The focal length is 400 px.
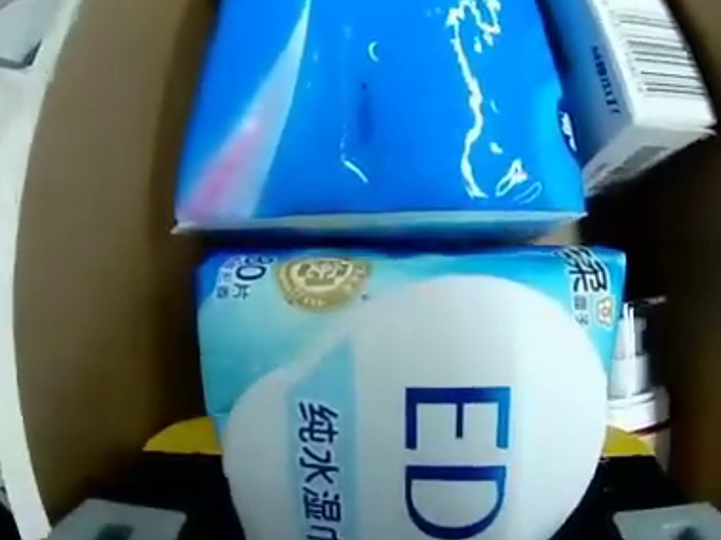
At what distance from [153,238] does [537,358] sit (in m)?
0.095

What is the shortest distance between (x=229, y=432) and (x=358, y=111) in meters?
0.072

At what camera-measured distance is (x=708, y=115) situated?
0.204ft

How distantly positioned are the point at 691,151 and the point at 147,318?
15.0 centimetres

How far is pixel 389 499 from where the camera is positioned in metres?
0.064

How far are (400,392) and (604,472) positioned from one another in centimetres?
4.9

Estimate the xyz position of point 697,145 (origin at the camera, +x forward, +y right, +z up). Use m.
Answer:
(0.072, 0.086, 0.030)

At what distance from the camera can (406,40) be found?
81mm

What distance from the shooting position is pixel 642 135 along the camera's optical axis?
72 mm

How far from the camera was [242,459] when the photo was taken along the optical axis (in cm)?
7.2

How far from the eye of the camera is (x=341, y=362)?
70mm

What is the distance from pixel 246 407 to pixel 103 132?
0.070 meters

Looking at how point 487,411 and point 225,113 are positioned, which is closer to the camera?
point 487,411

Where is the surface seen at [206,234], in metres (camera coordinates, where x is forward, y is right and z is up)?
(0.089, -0.036, 0.008)

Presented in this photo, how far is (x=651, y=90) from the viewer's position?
0.066 metres

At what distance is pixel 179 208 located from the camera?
8.6 cm

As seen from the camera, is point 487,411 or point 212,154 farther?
point 212,154

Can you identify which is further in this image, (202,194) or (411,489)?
(202,194)

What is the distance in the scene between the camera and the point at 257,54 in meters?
0.085

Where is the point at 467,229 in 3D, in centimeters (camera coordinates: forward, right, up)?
(8.3, 2.3, 0.9)

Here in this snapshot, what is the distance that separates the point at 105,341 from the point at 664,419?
0.492ft
